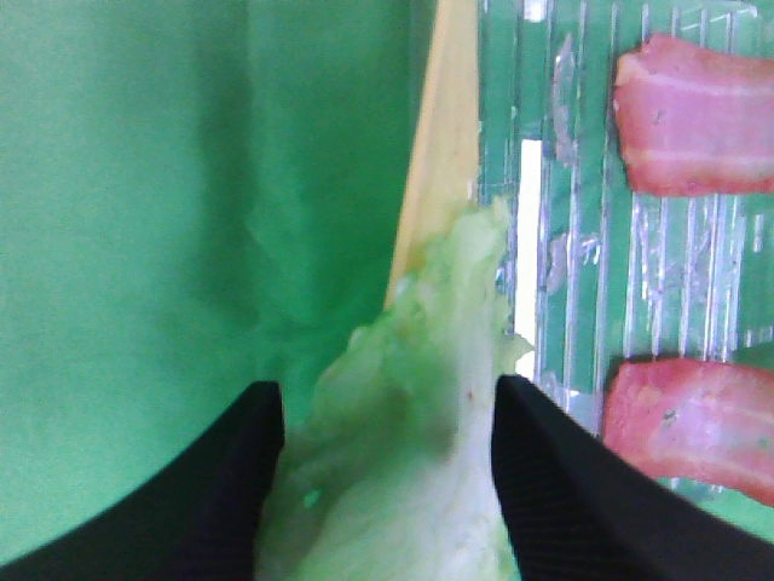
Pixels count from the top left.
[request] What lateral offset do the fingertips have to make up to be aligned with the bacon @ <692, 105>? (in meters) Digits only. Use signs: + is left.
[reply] -0.100
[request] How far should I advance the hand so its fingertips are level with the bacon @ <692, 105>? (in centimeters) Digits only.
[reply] 9.6
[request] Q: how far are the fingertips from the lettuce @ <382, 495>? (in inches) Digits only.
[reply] 0.6
